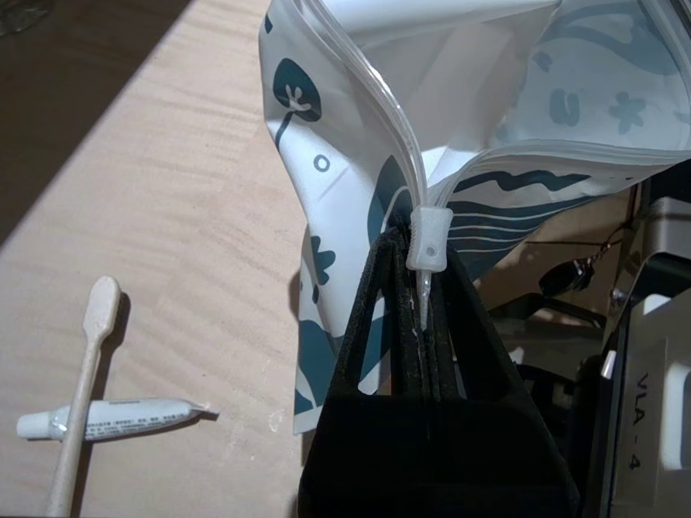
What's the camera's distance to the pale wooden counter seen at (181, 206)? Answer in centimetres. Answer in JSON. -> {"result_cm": 25.1}
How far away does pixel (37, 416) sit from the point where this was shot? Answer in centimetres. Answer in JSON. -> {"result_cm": 19.7}
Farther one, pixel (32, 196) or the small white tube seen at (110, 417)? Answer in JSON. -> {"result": "pixel (32, 196)"}
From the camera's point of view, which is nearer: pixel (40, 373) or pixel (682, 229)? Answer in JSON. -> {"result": "pixel (40, 373)"}
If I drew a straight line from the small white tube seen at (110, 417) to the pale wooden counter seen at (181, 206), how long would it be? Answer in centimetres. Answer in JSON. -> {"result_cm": 10.3}
